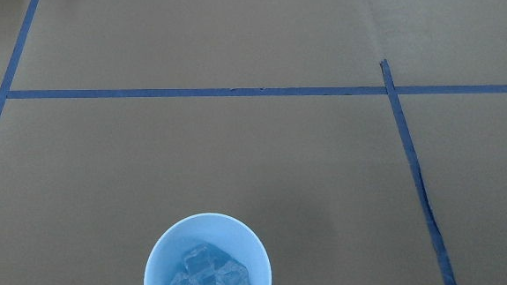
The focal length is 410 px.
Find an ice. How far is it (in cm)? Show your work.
Pixel: (212, 275)
Edge pixels: (178, 271), (247, 271)
Apparent span = 247 − 178 = 69 px
Actual span ≈ 5.0 cm
Depth = focal length × actual span / apparent span = 410 × 5.0 / 69 = 29.7 cm
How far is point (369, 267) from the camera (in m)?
0.33
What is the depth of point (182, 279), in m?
0.29
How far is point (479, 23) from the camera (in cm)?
48.4
